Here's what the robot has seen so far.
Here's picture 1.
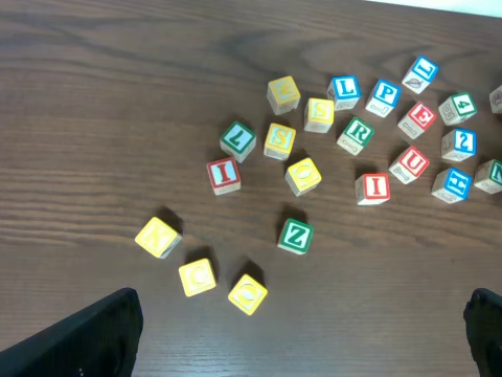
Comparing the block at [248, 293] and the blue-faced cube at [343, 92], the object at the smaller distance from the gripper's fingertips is the block.
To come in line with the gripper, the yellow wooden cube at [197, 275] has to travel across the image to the right.
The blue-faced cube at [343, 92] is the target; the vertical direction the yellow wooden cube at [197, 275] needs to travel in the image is up.
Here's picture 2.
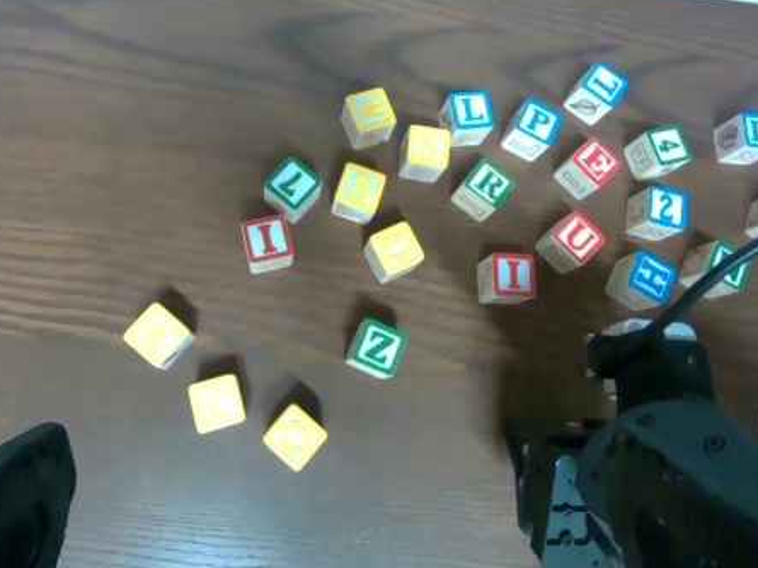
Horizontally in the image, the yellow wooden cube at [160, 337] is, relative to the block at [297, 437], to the left.
